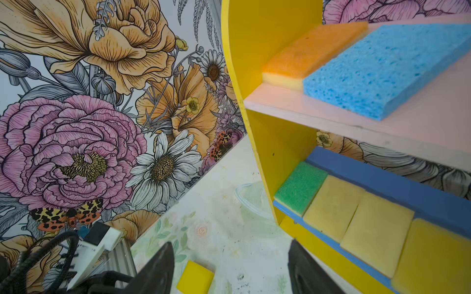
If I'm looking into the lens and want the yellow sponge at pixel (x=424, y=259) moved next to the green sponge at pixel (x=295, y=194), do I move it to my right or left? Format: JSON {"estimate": "right"}
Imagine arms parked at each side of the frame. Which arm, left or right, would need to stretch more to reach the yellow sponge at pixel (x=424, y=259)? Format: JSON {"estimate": "left"}
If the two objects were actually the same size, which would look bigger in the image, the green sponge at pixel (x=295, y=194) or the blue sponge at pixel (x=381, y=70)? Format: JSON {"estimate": "the blue sponge"}
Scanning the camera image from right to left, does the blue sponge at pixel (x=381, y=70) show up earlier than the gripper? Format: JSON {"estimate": "yes"}
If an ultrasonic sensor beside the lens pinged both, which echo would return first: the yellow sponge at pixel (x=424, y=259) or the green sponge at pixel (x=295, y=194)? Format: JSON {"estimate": "the yellow sponge"}
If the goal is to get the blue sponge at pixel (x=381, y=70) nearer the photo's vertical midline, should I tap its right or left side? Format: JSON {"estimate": "right"}
